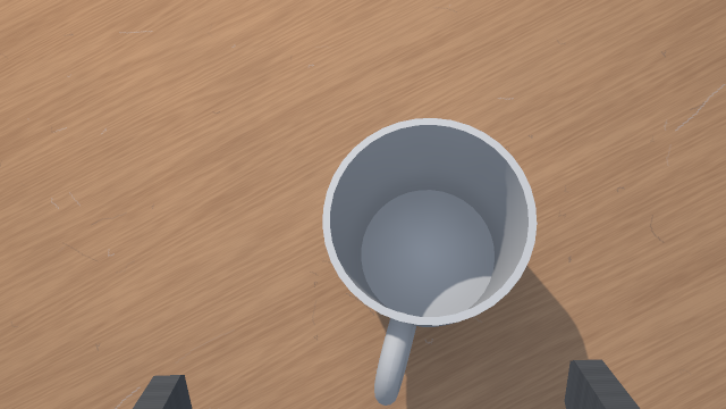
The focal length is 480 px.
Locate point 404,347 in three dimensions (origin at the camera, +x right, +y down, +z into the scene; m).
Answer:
(0.016, 0.057, 0.191)

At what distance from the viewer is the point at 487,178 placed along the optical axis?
0.226 metres

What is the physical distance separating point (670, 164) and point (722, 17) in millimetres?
104

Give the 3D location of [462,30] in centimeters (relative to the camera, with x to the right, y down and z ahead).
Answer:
(6.6, -11.6, 31.9)

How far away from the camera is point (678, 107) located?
0.287 m

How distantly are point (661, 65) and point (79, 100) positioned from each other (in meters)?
0.390

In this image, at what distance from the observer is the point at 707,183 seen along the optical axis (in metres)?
0.274

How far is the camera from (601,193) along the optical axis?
0.280m

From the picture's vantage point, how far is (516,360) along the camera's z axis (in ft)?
0.865

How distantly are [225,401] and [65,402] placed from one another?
10.1cm

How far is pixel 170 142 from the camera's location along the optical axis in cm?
32.6

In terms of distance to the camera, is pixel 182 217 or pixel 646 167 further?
pixel 182 217

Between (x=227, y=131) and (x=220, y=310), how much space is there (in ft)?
0.386

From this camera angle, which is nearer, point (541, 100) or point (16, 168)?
point (541, 100)

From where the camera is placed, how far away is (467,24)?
31.9cm

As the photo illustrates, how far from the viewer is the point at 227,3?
1.143 ft

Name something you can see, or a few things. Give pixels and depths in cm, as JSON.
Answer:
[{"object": "mug", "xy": [427, 230], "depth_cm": 28.4}]

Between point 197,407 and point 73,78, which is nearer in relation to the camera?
point 197,407
